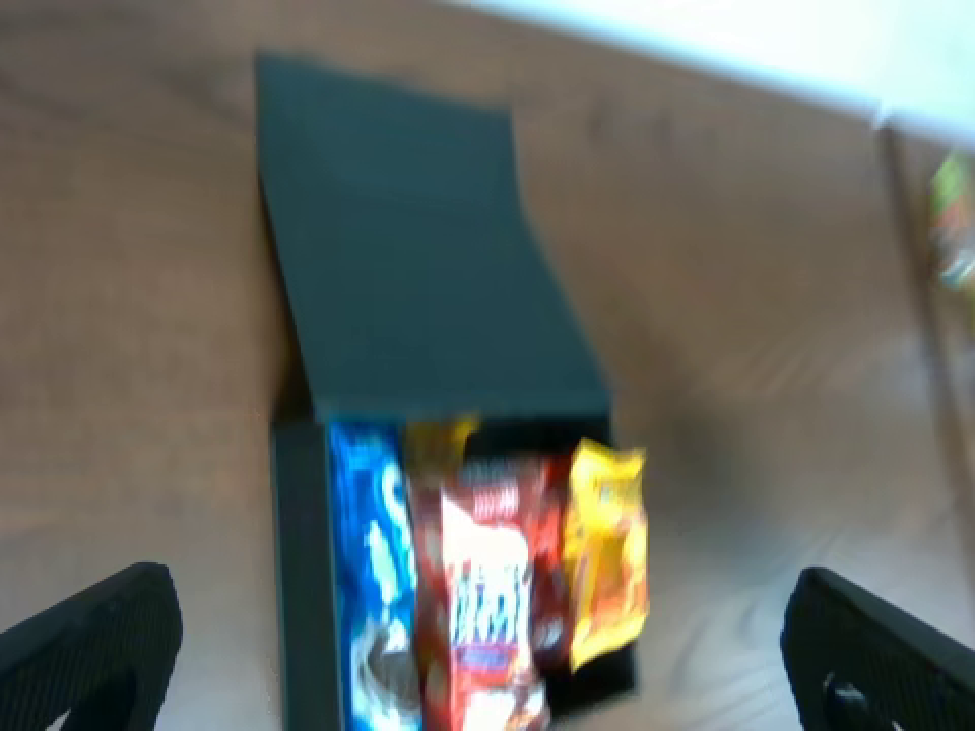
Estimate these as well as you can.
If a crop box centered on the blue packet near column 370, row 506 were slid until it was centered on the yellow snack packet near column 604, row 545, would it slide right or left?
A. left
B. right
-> B.
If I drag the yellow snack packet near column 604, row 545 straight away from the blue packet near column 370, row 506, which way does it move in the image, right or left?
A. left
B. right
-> B.
